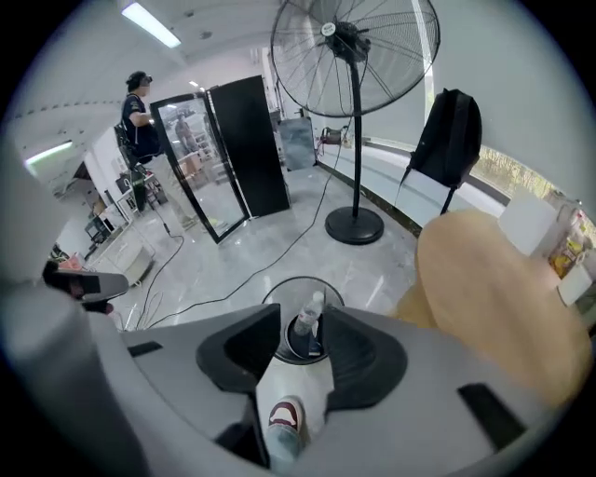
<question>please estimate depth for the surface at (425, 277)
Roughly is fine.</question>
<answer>6 inches</answer>
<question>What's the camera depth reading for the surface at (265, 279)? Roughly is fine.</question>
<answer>29 inches</answer>
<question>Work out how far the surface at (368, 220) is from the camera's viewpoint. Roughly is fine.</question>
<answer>35 inches</answer>
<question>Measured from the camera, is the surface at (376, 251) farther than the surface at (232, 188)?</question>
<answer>no</answer>
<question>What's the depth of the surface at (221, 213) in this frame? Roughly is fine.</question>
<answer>38 inches</answer>
